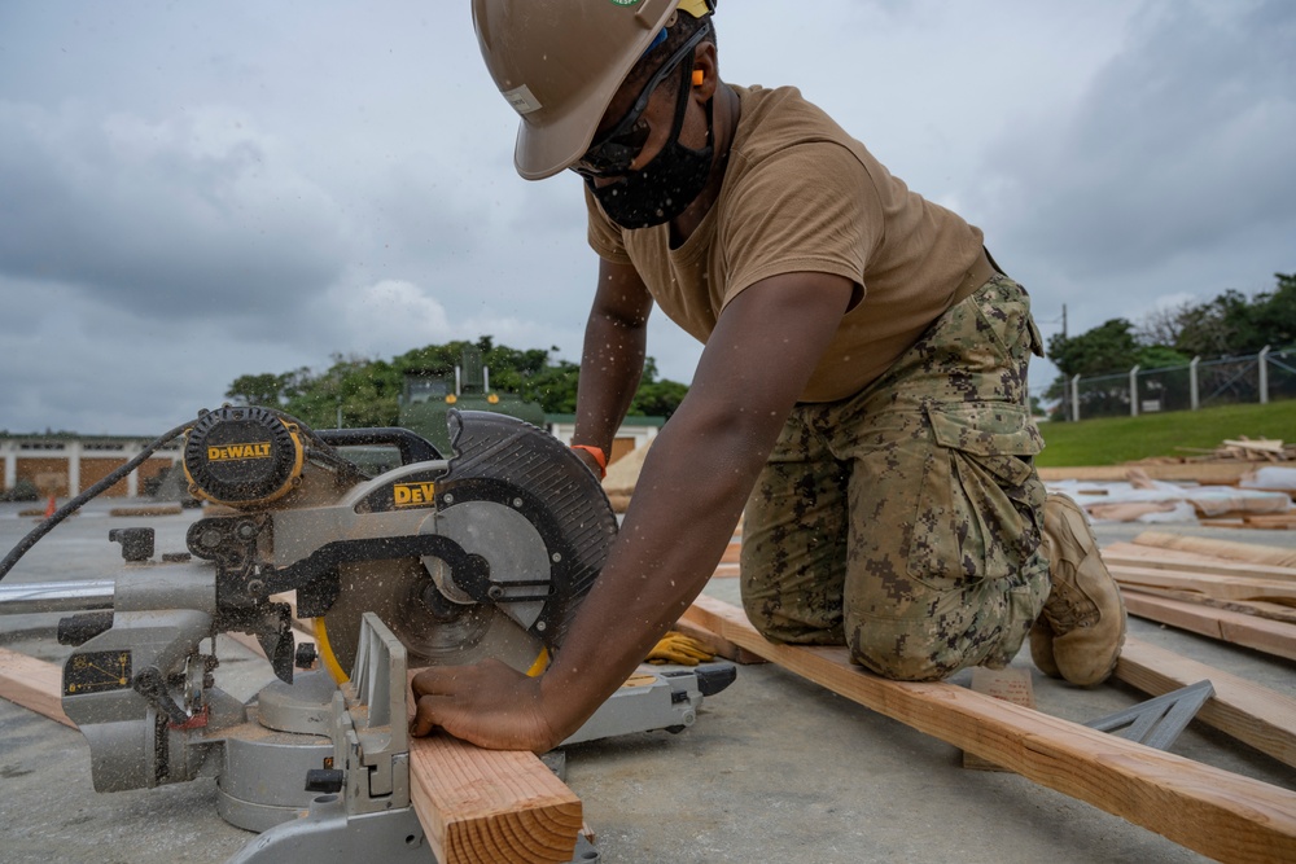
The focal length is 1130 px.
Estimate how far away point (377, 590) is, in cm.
116.8
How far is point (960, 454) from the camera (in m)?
1.291
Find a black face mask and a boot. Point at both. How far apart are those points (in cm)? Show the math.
Black face mask: pixel (660, 178), depth ≈ 112.5 cm
Boot: pixel (1077, 601), depth ≈ 147.0 cm
Offset in the image plane ≈ 72.3 cm
Depth offset = 147.0 - 112.5 = 34.5 cm
Total distance = sqrt(offset in the image plane^2 + depth offset^2) = sqrt(72.3^2 + 34.5^2) = 80.1 cm
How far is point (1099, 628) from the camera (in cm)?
147.0
